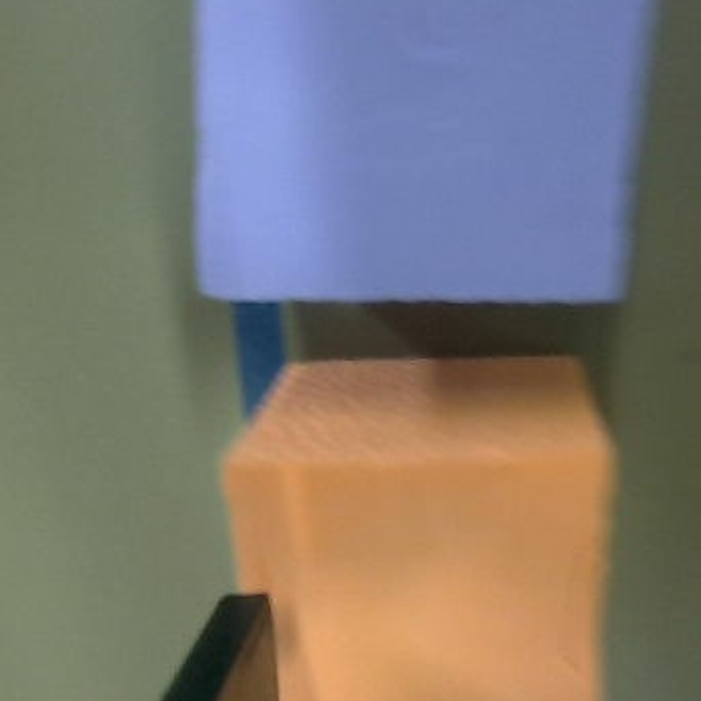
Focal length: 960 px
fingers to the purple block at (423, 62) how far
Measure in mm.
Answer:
91 millimeters
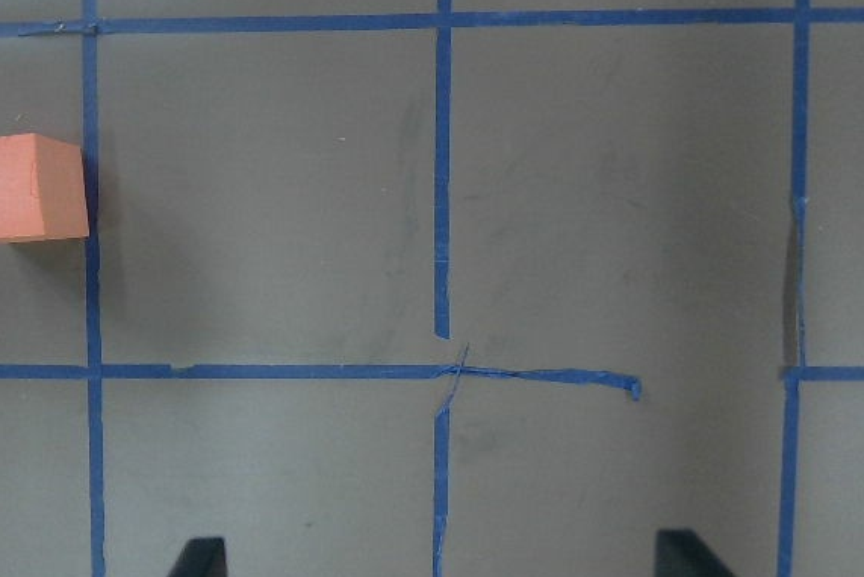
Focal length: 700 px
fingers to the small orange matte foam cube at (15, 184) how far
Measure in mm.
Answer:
380 millimeters
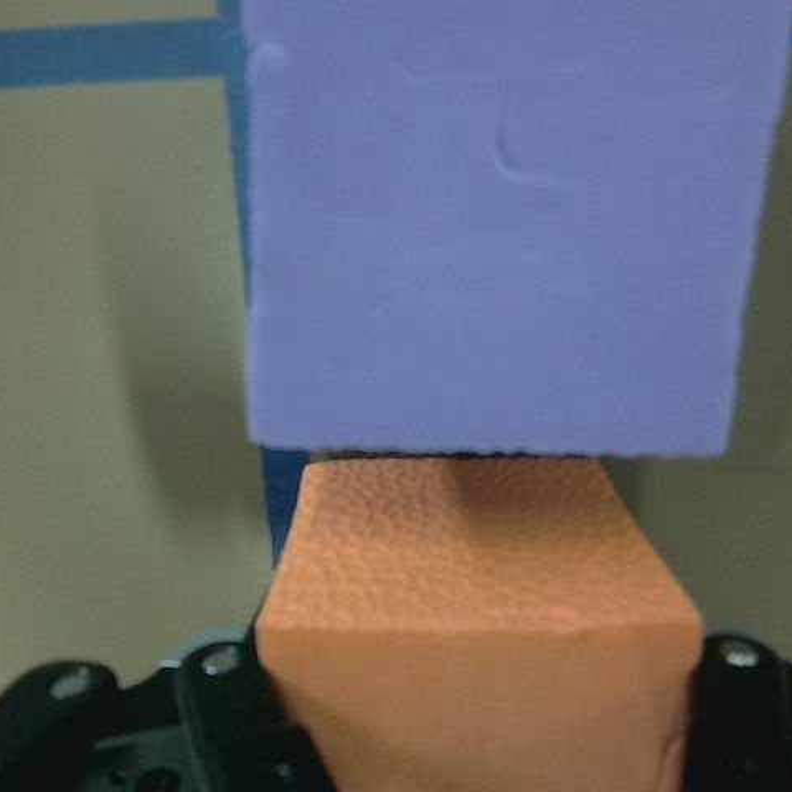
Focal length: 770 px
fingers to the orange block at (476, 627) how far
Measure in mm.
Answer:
63 millimeters
